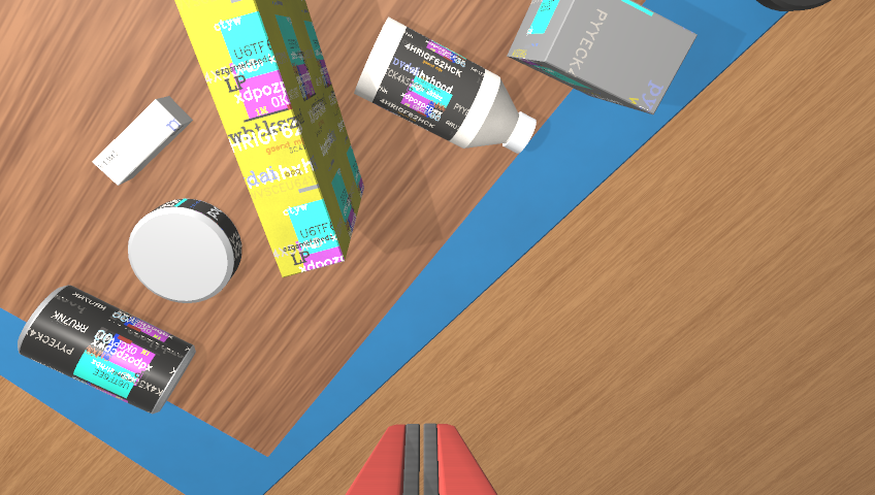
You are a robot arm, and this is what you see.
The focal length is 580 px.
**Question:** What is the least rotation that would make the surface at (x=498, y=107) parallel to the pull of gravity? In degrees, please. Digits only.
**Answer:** 50

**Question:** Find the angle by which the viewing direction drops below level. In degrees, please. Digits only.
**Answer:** 70

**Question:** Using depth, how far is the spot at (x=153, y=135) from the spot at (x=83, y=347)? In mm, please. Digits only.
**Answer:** 181

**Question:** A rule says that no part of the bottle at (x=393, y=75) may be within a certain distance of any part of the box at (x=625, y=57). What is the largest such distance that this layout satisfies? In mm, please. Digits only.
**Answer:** 17

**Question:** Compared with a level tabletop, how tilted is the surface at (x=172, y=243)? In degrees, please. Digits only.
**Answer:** 0

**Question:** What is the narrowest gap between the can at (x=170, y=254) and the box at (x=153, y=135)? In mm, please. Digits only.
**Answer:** 30

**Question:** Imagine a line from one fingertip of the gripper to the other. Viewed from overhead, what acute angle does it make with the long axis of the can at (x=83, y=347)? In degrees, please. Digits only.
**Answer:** 33

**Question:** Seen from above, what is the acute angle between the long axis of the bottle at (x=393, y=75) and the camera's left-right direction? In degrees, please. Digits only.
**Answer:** 27

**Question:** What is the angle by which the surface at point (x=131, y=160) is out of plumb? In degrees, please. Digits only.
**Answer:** 90

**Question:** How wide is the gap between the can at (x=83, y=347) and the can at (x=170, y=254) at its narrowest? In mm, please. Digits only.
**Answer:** 34

